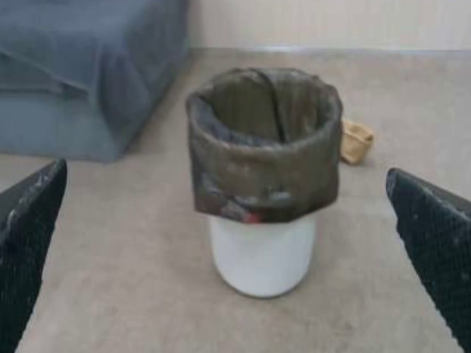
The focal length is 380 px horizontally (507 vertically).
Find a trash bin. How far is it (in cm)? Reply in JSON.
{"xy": [263, 125], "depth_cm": 76.5}
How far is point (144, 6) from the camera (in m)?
1.091
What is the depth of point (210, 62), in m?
1.530
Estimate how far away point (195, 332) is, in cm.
65.0
